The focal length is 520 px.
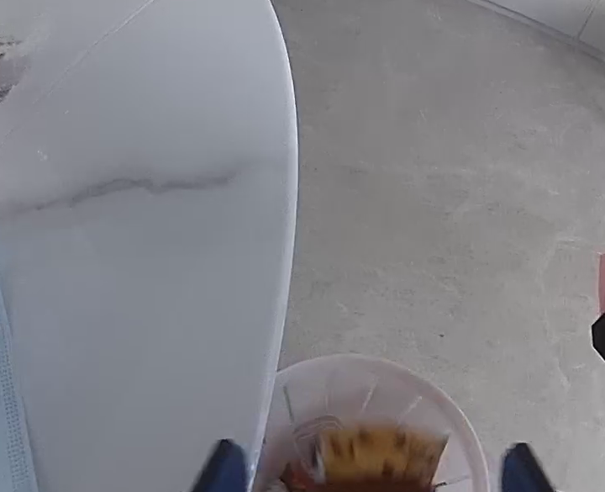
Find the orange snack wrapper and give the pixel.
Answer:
(374, 483)

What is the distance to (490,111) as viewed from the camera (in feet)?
4.621

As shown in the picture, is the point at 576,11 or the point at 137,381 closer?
the point at 137,381

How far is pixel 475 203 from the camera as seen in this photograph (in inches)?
48.35

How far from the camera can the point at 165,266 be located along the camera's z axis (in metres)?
0.258

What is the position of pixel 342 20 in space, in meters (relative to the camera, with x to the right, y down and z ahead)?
(0.110, -0.747, 1.589)

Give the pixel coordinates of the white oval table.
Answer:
[130,121]

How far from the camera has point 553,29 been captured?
163.0 centimetres

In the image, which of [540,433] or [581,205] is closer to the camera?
[540,433]

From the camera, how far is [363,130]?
4.359 feet

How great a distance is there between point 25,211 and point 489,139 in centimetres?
129.5

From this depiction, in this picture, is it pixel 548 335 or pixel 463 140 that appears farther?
pixel 463 140

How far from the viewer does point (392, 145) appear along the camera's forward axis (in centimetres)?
130.7

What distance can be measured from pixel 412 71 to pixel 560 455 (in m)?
1.131

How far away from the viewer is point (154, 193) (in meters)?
0.280

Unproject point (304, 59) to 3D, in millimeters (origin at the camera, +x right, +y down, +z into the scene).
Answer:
(-6, -557, 1472)

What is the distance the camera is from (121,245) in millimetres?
264

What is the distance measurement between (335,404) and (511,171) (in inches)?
38.82

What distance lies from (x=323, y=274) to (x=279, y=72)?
2.597ft
